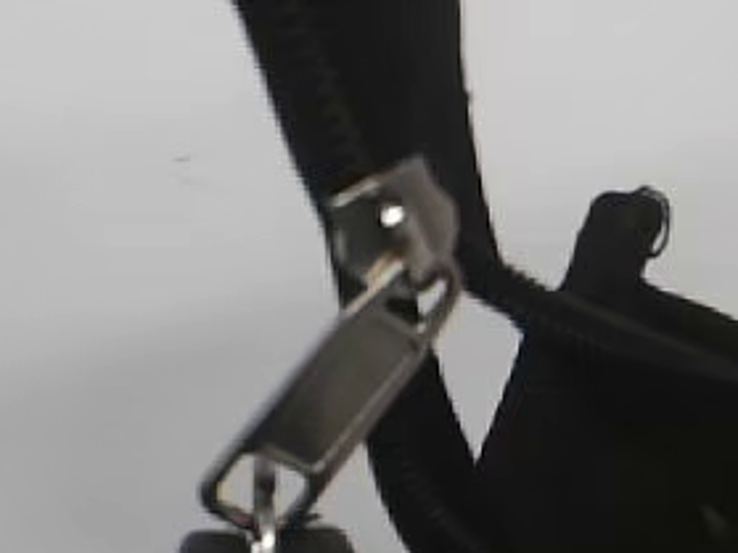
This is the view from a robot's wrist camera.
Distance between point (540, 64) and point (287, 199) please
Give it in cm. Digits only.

10

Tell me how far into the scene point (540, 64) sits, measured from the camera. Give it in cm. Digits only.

44

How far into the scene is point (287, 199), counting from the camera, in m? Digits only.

0.40

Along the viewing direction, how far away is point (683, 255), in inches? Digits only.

16

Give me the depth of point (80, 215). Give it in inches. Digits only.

16

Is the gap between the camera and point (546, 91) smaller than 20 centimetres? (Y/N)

N

